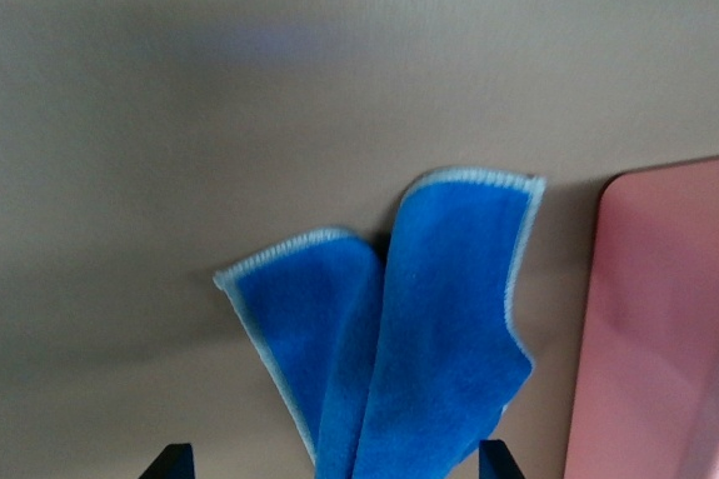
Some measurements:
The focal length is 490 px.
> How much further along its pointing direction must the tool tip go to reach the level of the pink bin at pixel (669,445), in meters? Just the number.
0.018
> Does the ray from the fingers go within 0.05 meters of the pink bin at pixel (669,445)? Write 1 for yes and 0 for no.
0
